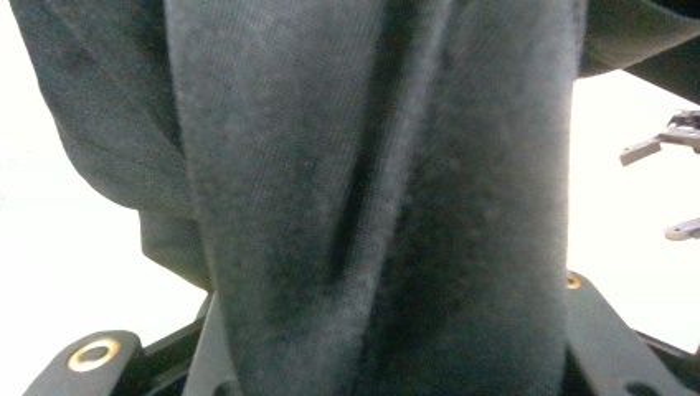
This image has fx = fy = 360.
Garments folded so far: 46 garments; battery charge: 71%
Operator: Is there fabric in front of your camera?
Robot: Yes, there is.
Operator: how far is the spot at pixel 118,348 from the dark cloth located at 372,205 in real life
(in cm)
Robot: Measured point to point, the dark cloth located at 372,205 and the spot at pixel 118,348 are 5.1cm apart.
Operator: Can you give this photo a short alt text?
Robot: Dark fabric hangs close to the camera between the gripper's parts, against a bright white background.
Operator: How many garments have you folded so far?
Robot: 46 garments
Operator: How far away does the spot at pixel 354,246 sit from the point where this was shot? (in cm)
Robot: The camera sees the spot at pixel 354,246 at a depth of 6.0cm.
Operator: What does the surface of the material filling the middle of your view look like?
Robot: It has a fine woven texture with soft vertical folds running down it.
